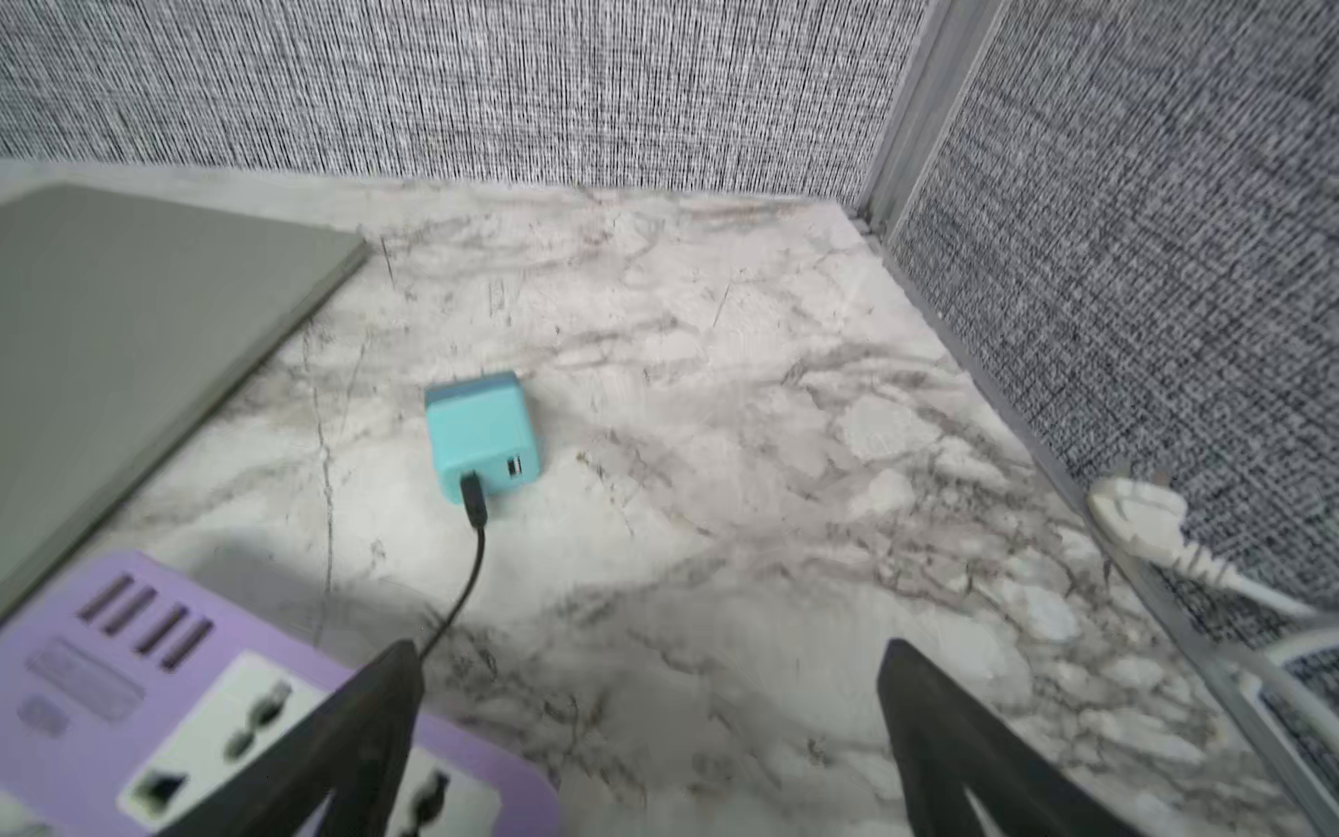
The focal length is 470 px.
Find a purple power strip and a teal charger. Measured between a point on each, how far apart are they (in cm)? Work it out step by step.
Purple power strip: at (217, 697), depth ≈ 12.4 cm
Teal charger: at (481, 436), depth ≈ 18.8 cm
Offset in the image plane ≈ 7.6 cm
Depth offset = 18.8 - 12.4 = 6.4 cm
Straight-line distance = √(offset in the image plane² + depth offset²) = √(7.6² + 6.4²) = 9.9 cm
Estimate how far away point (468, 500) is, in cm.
18.1
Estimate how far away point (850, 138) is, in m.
0.419
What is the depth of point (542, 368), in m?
0.255
